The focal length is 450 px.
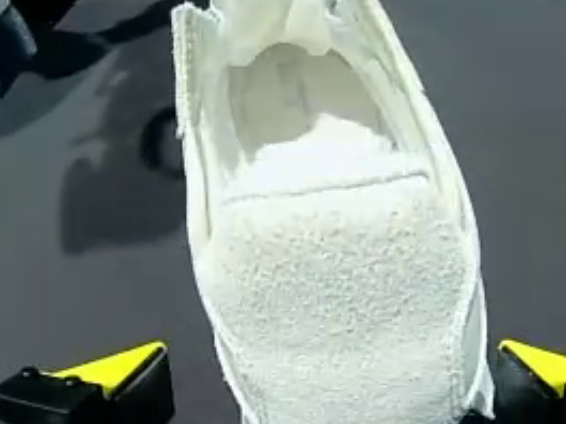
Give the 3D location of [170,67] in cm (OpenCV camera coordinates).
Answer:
(-10.4, -13.0, 39.1)

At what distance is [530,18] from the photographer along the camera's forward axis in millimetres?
312

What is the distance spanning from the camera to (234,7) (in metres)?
0.183

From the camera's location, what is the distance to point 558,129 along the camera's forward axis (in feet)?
0.735

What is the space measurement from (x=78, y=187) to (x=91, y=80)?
176mm

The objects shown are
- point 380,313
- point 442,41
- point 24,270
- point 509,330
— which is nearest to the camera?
point 380,313

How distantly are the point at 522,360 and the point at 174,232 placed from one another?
193mm

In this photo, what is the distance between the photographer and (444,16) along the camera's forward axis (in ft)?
1.123

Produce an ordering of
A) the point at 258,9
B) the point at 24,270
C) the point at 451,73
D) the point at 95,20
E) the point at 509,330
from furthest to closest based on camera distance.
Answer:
the point at 95,20 → the point at 451,73 → the point at 24,270 → the point at 258,9 → the point at 509,330

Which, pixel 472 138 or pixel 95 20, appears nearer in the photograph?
pixel 472 138

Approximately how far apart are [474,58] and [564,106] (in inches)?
3.11

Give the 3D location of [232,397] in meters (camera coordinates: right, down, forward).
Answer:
(-0.022, 0.076, 0.175)

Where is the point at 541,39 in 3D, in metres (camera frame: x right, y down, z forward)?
(0.195, -0.132, 0.288)

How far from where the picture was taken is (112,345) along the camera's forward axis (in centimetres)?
20.5

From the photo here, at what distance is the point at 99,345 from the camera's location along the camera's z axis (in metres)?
0.207

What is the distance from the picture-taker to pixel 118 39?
0.488 metres

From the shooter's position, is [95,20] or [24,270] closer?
[24,270]

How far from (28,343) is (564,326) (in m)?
0.264

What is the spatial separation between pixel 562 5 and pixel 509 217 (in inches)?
10.40

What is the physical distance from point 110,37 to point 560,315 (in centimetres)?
54.1

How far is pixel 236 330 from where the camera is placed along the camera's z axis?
89 millimetres

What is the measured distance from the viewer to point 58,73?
471 mm

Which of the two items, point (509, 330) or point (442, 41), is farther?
point (442, 41)
